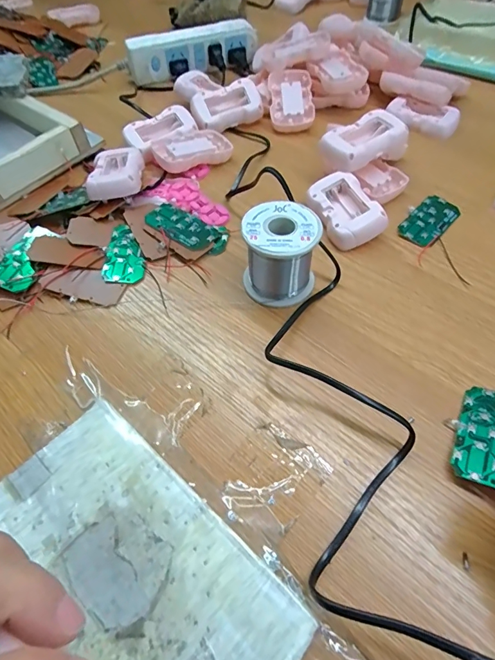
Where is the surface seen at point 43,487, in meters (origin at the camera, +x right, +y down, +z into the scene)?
(-0.132, 0.102, 0.260)

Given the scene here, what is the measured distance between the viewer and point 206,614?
0.718 feet

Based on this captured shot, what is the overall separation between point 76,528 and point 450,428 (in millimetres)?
253

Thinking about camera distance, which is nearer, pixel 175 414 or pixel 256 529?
pixel 256 529

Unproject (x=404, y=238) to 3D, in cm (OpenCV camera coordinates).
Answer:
(15.2, -8.9, 39.0)

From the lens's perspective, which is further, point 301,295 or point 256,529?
point 301,295

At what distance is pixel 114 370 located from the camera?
0.316 meters

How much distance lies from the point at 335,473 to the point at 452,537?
0.249 ft

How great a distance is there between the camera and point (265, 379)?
30.8 cm

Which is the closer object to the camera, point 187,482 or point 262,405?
point 187,482

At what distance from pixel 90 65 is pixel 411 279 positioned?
0.616 meters

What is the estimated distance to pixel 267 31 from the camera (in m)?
0.766

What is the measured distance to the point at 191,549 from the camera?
0.780ft

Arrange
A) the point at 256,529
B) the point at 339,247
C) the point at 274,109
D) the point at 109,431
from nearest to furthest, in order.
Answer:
the point at 256,529 < the point at 109,431 < the point at 339,247 < the point at 274,109

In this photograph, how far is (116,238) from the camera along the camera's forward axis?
0.392 meters

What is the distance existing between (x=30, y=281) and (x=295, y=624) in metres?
0.335

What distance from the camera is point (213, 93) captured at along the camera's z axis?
506mm

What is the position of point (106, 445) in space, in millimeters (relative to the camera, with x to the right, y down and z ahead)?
(-96, 79, 275)

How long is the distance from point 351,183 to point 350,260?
85 millimetres

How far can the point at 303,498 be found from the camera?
257 mm

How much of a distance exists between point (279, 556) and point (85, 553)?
11.5 cm

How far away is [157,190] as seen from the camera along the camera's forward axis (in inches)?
17.31

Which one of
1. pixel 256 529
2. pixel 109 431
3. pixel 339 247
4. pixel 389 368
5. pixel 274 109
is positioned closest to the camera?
pixel 256 529
